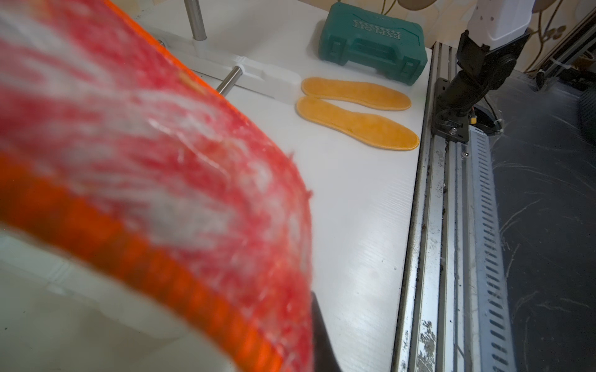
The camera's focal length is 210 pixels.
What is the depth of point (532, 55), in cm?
57.5
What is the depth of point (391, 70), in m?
0.470
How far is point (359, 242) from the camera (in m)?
0.282
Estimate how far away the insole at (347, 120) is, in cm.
39.0
